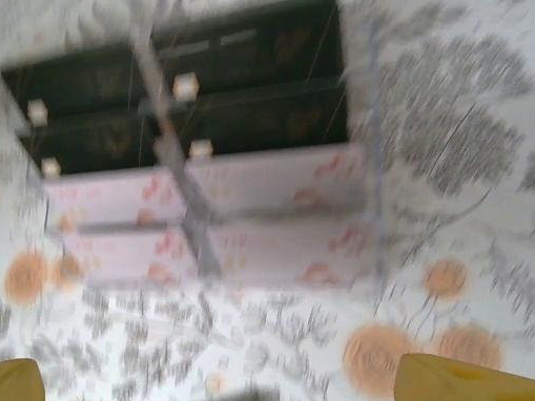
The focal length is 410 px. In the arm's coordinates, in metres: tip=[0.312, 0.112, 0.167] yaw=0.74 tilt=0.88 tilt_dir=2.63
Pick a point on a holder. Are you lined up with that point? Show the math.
Holder: at (196, 193)
Spot straight below the gripper: (316, 377)
Error right in the picture ≈ -0.047 m
Error up in the picture ≈ 0.096 m
Picture right, in the arm's axes = (cos(yaw), sin(yaw)) = (cos(0.74), sin(0.74)) = (0.738, 0.674)
Picture up, in the arm's axes = (-sin(yaw), cos(yaw)) = (-0.674, 0.738)
Move = error right × picture right + error up × picture up = -0.047 × (0.738, 0.674) + 0.096 × (-0.674, 0.738) = (-0.099, 0.039) m
Goal = tip + move = (0.312, 0.112) + (-0.099, 0.039) = (0.213, 0.151) m
Distance to move = √((-0.099)² + 0.039²) = 0.106 m
Lined up (within 0.02 m)? 0.106 ≥ 0.02, so no
